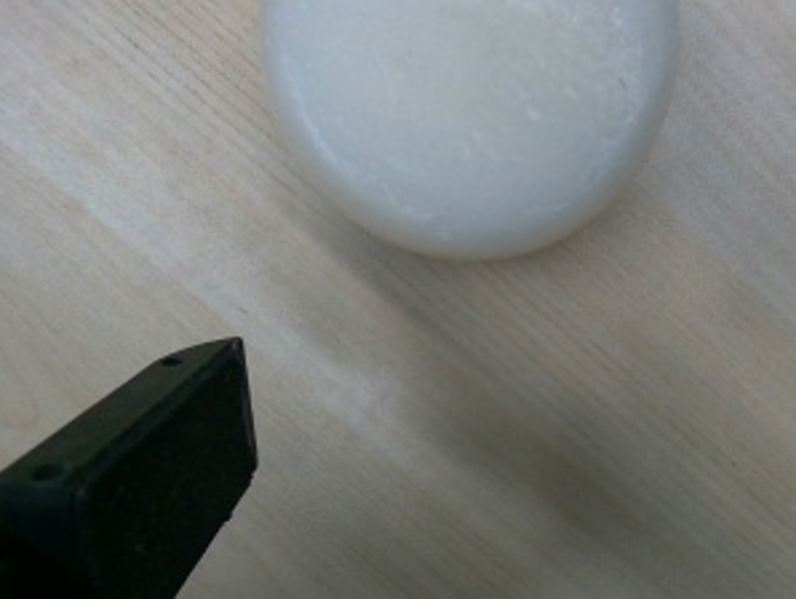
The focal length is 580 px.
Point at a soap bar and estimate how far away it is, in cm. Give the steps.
Location: (474, 113)
Opposite edges: (284, 129), (658, 129)
Apparent span = 658 − 284 = 374 px
Physical span ≈ 6.1 cm
Distance from the camera = focal length × physical span / apparent span = 580 × 6.1 / 374 = 9.5 cm
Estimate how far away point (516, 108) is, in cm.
9.0
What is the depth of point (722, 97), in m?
0.12
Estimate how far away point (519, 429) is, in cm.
13.6
